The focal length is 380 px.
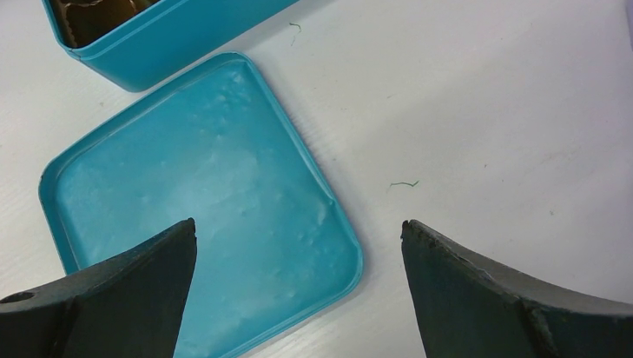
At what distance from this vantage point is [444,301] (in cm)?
10.6

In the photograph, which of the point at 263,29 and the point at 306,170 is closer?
the point at 306,170

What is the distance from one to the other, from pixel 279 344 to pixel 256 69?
0.182 m

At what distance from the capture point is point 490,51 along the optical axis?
9.57 inches

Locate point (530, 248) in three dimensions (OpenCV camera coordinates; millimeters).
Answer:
(122, 40, 218)

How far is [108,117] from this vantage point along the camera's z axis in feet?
0.917

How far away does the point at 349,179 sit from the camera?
24.2 cm

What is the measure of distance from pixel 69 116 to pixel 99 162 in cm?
5.1

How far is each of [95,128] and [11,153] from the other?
3.32 inches

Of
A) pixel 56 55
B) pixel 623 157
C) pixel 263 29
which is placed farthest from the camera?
pixel 56 55

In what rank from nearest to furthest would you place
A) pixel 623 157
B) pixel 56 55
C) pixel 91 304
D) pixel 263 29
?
1. pixel 91 304
2. pixel 623 157
3. pixel 263 29
4. pixel 56 55

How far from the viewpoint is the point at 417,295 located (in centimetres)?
13.1

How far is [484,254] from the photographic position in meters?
0.222

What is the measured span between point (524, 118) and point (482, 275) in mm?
177

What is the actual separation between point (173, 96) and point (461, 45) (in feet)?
0.661

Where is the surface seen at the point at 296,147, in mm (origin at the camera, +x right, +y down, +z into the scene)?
(-13, -21, 249)

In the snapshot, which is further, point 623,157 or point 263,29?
point 263,29

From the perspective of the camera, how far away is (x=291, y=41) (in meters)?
0.266

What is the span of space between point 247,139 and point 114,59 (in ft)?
0.325

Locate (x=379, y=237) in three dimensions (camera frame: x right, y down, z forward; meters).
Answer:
(0.039, 0.036, 0.232)

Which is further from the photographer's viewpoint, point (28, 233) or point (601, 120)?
point (28, 233)

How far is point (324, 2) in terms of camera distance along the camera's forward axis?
10.56 inches

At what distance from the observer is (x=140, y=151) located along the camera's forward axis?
267 mm
